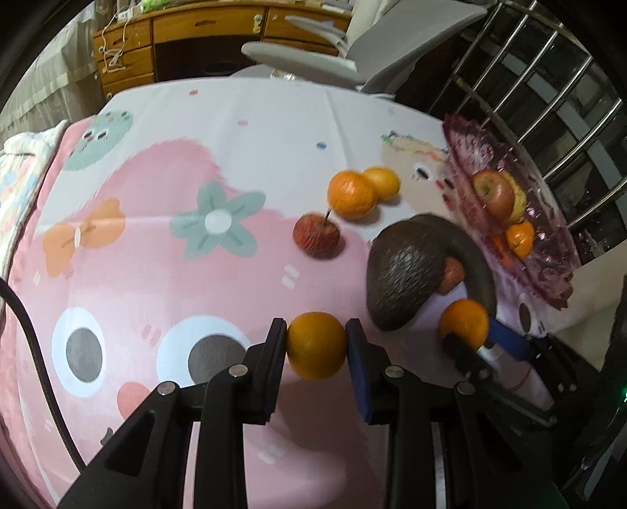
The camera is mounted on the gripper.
Where along the depth axis is the spot at pixel (380, 71), counting from the camera? Answer in centimetres. Reply in plain English.
Answer:
Estimated at 37.3 cm.
What depth does the camera see the spot at pixel (238, 221) at? Answer in centimetres. Reply in plain English.
Answer:
17.5 cm or so.
What's the as-the-crow-flies distance from the spot at pixel (250, 367) to the spot at pixel (365, 147)? Answer in centimetres. Reply in plain English.
Answer:
The distance is about 25.2 cm.
Of the spot at pixel (365, 147) and the spot at pixel (362, 351), which one is farther from the camera? Reply in plain English.
Answer:
The spot at pixel (365, 147) is further away.
How far into the scene is the spot at pixel (163, 331), counting from the camera? Answer in centimetres. Reply in plain English.
Answer:
Somewhere near 13.3 cm.
How far from the camera would you say the spot at pixel (250, 367) is? Answer in centimetres. Reply in plain English.
Answer:
Roughly 8.4 cm from the viewpoint.
Please give distance of the spot at pixel (139, 178) from the spot at pixel (238, 221). Answer in centimetres. Reply in plain English.
Answer:
roughly 11.1 cm
Camera-to-spot at pixel (139, 178) range? Answer in centimetres. Reply in plain English.
Answer:
16.8 cm or so.
